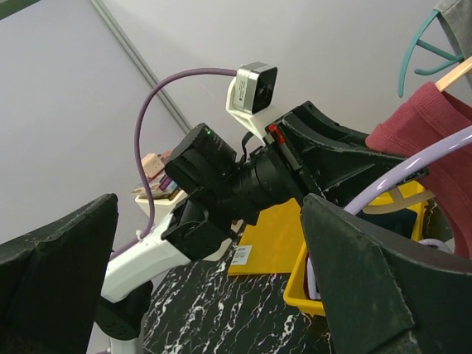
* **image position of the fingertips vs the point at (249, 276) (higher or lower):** higher
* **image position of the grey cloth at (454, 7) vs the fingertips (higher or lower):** higher
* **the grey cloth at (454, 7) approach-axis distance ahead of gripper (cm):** 29
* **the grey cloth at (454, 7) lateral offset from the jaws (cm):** right 28
